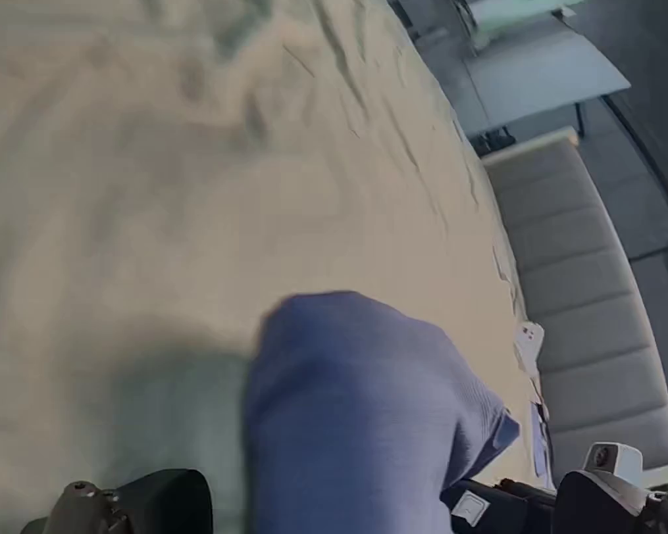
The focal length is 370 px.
If I'm looking through this camera, how far away is pixel x=468, y=57? Give it in inches.
Answer: About 136.1 inches.
What distance separates pixel x=582, y=95 from the camera? Give it in inches.
Answer: About 91.1 inches.
Report the depth value at pixel x=400, y=113. Give it in inches.
Answer: About 17.2 inches.
